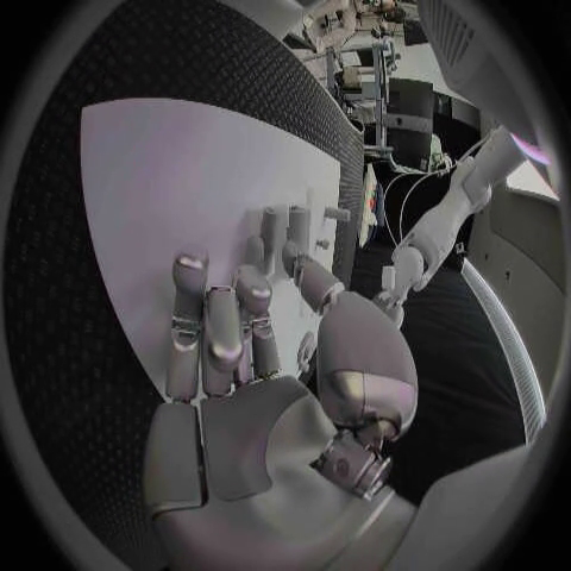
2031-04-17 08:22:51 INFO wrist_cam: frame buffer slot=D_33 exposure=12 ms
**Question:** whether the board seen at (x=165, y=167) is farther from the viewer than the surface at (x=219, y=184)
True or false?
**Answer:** false

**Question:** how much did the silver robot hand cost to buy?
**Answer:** there's no way to tell what the robot hand cost from the photo.

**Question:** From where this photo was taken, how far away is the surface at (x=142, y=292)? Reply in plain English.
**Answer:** The surface at (x=142, y=292) appears at a camera distance of 7.4 centimeters.

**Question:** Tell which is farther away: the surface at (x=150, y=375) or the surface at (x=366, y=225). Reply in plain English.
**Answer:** In this photo, of the surface at (x=150, y=375) and the surface at (x=366, y=225), the more distant one is the surface at (x=366, y=225).

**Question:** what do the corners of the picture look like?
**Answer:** the corners are dark, with a rounded fisheye-style border around the view.

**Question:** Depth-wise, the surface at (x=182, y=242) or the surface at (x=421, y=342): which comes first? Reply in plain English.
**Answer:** Of the surface at (x=182, y=242) and the surface at (x=421, y=342), the camera is closer to the surface at (x=182, y=242).

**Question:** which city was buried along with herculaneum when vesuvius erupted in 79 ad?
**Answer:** pompeii was buried in that eruption too.

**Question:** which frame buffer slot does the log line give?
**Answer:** the log line gives the slot as D_33.

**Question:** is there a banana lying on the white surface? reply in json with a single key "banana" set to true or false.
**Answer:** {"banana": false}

